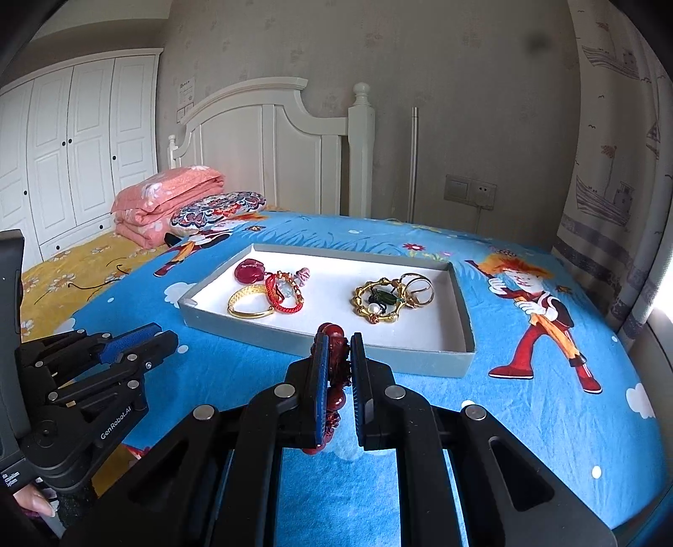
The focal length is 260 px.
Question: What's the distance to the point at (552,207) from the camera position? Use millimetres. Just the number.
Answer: 602

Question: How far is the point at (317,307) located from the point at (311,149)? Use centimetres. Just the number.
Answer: 82.9

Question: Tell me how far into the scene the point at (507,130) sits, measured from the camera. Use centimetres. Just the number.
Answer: 58.6

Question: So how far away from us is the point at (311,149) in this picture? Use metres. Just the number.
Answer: 0.919

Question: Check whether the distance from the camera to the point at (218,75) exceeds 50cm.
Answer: yes

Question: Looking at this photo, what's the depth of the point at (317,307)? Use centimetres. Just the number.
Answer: 28.8

